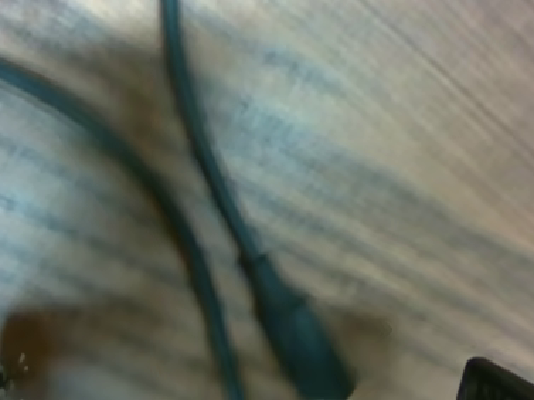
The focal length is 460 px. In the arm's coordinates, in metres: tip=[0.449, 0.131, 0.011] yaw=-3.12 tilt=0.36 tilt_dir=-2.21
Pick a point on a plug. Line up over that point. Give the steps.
Plug: pixel (312, 362)
Where the gripper would land: (221, 345)
Gap right in the image ≈ 0.023 m
Gap up in the image ≈ -0.006 m
Image right, in the arm's axes = (cos(yaw), sin(yaw)) = (cos(-3.12), sin(-3.12)) = (-1.000, -0.022)
Image up, in the arm's axes = (-sin(yaw), cos(yaw)) = (0.022, -1.000)
Move = gap right × image right + gap up × image up = 0.023 × (-1.000, -0.022) + (-0.006) × (0.022, -1.000) = (-0.023, 0.005) m
Goal = tip + move = (0.449, 0.131) + (-0.023, 0.005) = (0.426, 0.136) m
Length of the move = √((-0.023)² + 0.005²) = 0.024 m
Lined up before the move (within 0.02 m)? 0.024 ≥ 0.02, so no
